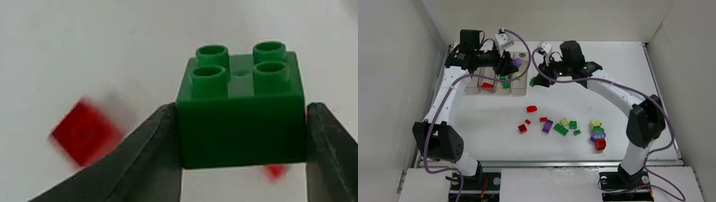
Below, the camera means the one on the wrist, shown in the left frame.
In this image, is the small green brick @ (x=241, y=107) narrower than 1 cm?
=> no
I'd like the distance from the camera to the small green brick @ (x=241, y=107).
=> around 14 cm
